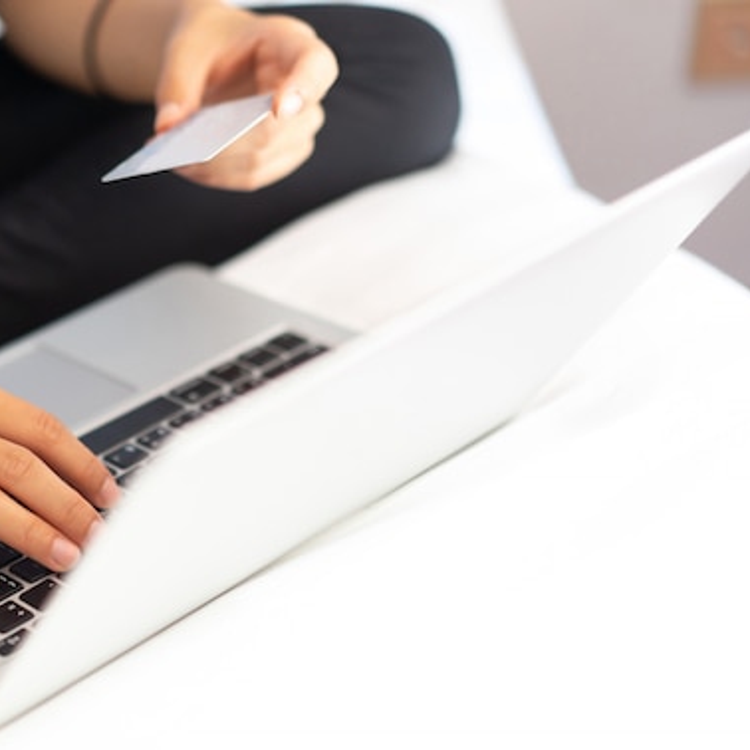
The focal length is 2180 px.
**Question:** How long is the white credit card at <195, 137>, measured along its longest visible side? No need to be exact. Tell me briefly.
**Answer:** 74 millimeters, roughly.

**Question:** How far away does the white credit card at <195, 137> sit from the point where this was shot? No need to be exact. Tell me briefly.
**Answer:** Close to 873 millimeters.

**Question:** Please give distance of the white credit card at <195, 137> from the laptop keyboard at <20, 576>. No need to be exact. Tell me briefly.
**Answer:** Just about 196 millimeters.

